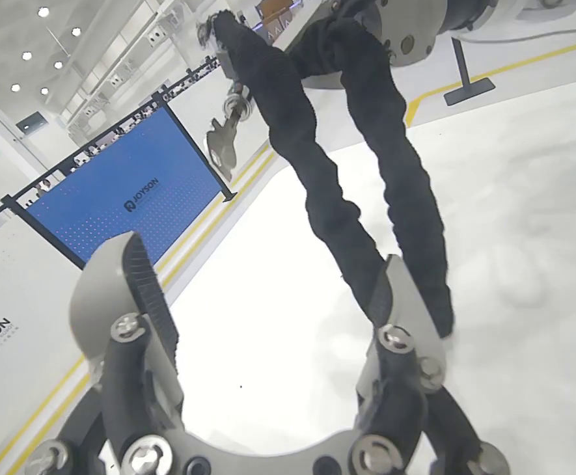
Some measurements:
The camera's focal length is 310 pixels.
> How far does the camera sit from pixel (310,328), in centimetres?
Approximately 31.6cm
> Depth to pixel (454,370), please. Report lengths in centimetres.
Approximately 22.3cm
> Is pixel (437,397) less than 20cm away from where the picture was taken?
Yes
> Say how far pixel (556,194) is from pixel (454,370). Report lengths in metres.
Approximately 0.201m
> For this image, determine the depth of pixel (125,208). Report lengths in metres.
Approximately 2.404m
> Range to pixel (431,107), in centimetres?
Approximately 229.9cm
